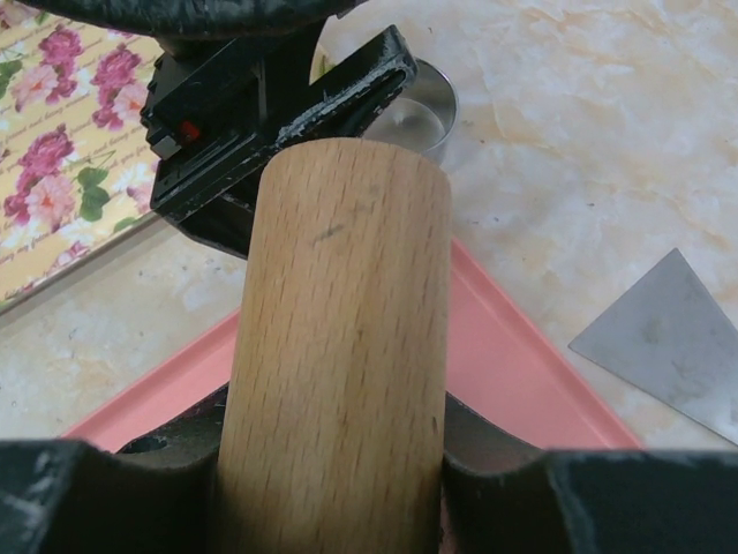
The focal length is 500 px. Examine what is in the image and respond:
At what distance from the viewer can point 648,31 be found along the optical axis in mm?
328

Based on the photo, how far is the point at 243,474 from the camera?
0.220ft

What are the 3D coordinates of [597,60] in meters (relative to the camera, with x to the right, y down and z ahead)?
(0.145, -0.137, 0.322)

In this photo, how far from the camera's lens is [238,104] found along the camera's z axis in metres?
0.176

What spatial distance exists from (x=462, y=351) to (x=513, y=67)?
0.188 meters

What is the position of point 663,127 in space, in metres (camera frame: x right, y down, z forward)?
(0.176, -0.089, 0.305)

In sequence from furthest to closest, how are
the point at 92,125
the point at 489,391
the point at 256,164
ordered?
the point at 92,125 > the point at 489,391 > the point at 256,164

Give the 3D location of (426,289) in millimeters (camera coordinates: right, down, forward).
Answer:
(9, 2, 77)

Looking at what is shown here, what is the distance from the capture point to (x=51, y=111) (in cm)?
31.5

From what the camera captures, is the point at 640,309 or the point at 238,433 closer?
the point at 238,433

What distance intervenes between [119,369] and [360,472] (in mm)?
241

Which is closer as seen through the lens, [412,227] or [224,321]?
[412,227]

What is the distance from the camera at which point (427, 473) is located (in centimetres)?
7.1

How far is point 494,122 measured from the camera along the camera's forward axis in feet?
1.012

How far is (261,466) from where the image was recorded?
0.218 feet

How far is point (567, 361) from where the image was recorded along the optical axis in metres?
0.250

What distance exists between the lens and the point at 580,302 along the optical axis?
270 mm

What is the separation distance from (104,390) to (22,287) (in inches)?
3.12

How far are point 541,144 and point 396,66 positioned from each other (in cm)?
18.4

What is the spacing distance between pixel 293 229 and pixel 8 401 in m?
0.271

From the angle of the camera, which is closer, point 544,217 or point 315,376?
point 315,376

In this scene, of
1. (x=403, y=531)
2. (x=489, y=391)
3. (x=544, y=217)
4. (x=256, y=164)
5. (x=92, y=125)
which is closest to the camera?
(x=403, y=531)

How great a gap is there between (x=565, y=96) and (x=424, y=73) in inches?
3.68
